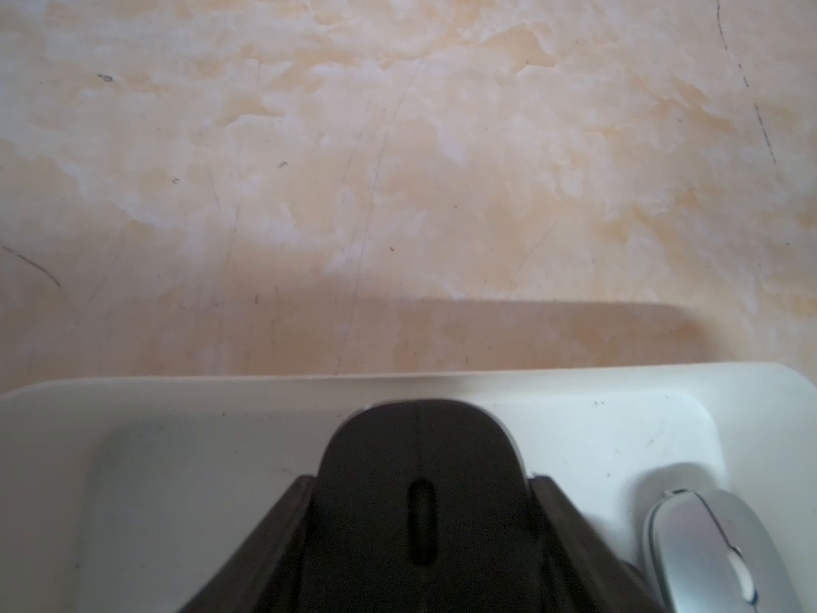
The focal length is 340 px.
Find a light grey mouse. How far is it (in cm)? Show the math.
Location: (717, 569)
Edge pixels: (644, 551), (776, 551)
Span in the image = 776 - 644 = 132 px
True span ~ 5.1 cm
Depth = focal length * true span / span in the image = 340 * 5.1 / 132 = 13.1 cm
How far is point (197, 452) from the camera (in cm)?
11.7
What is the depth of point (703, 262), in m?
0.18
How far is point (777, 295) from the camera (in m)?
0.19
